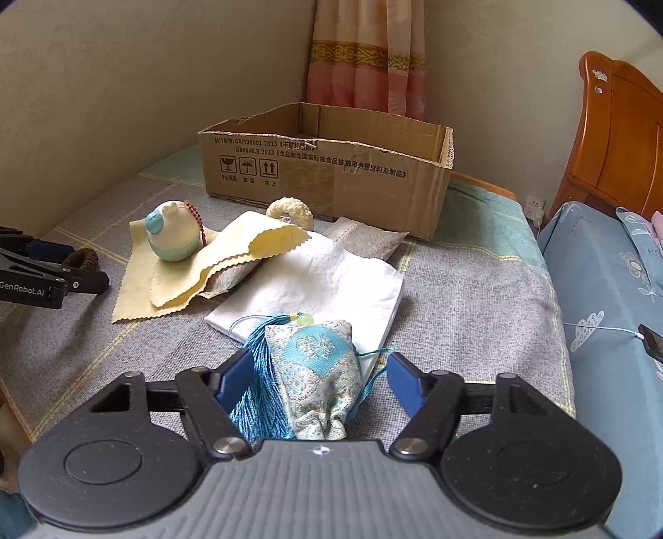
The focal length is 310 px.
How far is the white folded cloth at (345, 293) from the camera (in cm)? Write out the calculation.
Actual span: about 10.5 cm
Edges: (242, 284), (401, 298)
Span in the image = sqrt((401 - 242)^2 + (298 - 284)^2) = 160 px
Distance from the camera = focal length * actual span / span in the image = 310 * 10.5 / 160 = 20.3 cm
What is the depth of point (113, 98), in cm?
30.9
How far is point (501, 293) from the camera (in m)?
0.219
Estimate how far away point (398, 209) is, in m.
0.258
